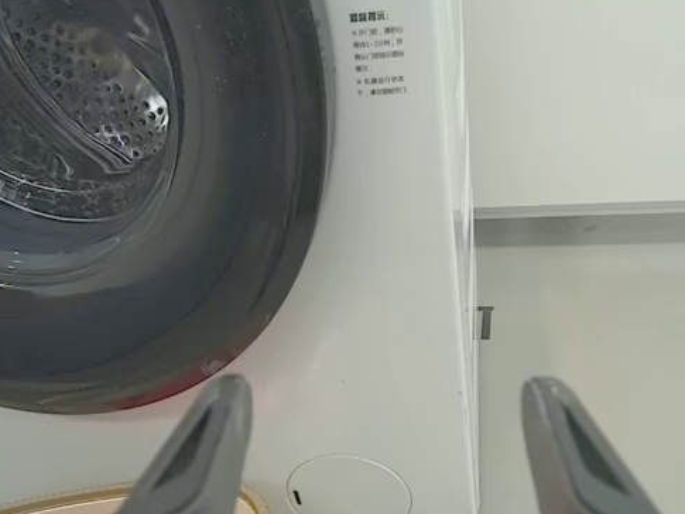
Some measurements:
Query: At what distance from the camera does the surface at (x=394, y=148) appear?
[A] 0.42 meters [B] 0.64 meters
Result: A
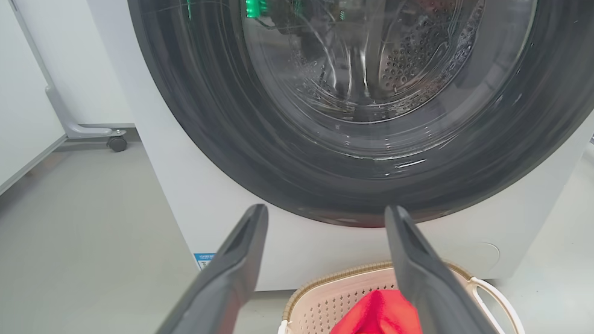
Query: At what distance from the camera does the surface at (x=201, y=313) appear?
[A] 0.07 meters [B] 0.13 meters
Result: A
